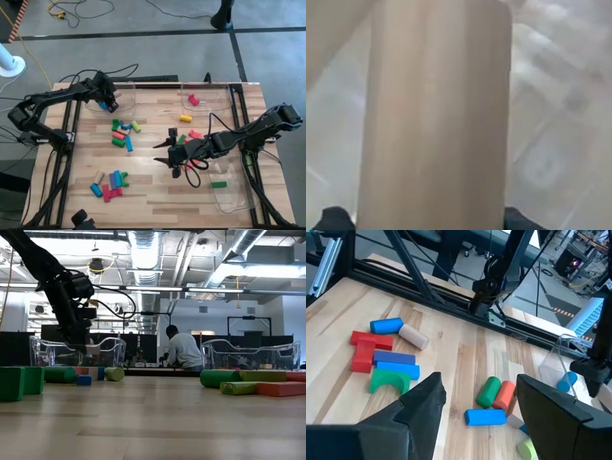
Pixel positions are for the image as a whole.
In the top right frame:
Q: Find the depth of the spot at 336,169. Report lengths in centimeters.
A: 17.5 cm or so.
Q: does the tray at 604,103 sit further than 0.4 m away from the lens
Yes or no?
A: No.
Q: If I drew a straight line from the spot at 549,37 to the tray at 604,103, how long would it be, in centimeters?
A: 3.2 cm or so.
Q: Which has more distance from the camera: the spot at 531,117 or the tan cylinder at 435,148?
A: The spot at 531,117 is the farther one.
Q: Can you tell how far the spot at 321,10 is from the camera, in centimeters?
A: 18.9 cm.
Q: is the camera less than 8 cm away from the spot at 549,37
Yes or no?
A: No.
